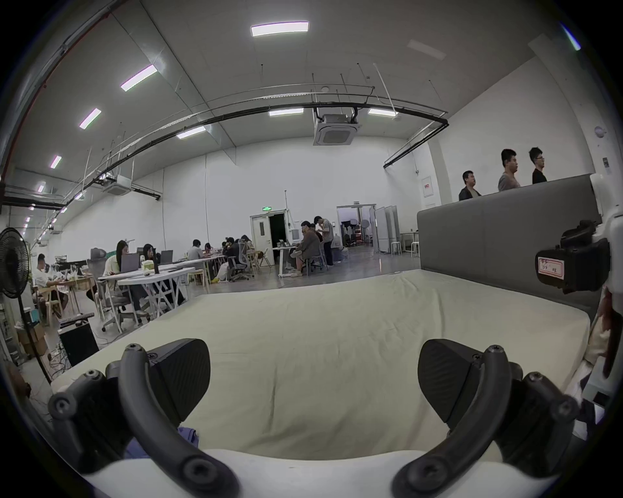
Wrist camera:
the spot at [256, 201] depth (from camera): 709 cm.
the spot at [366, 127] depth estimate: 645 cm.
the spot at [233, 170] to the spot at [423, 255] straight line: 775 cm.
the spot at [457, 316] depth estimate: 56 cm.
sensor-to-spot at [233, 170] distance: 691 cm.
